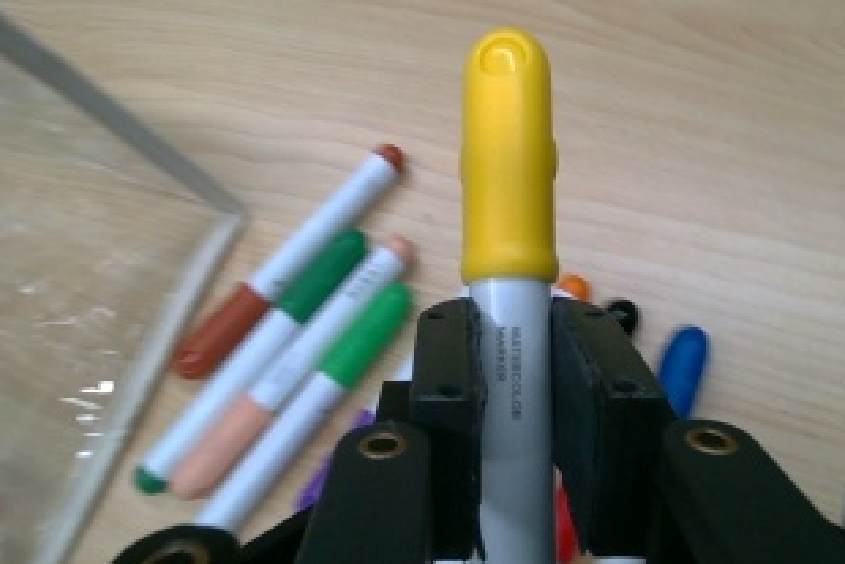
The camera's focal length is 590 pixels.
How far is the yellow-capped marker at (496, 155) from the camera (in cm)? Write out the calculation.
Real size ≈ 1.9 cm
Endpoints: (462, 155), (557, 155)
Size in pixels = 557 - 462 = 95 px
Depth = focal length * real size / size in pixels = 590 * 1.9 / 95 = 11.8 cm
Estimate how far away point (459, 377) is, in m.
0.082
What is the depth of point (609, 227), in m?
0.248
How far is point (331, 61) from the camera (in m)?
0.305
